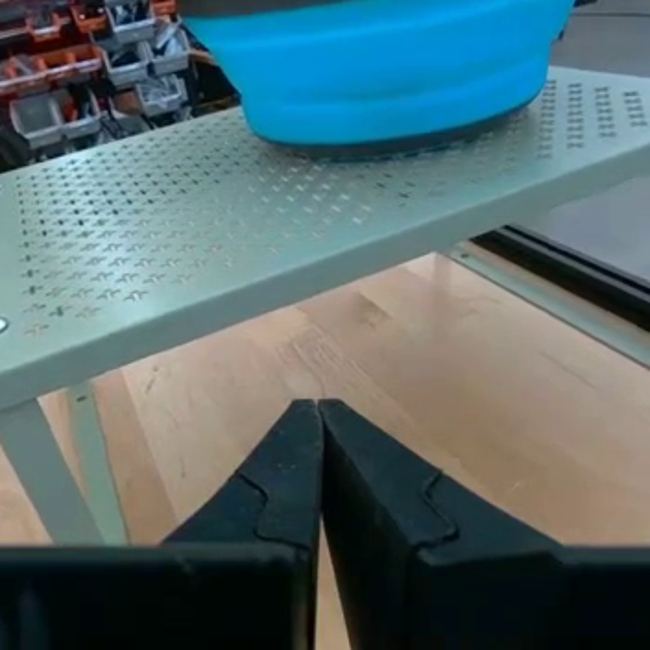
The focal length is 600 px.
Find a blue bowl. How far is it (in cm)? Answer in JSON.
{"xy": [407, 65], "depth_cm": 21.9}
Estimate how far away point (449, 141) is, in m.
0.254
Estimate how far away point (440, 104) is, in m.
0.233
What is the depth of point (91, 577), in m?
0.034
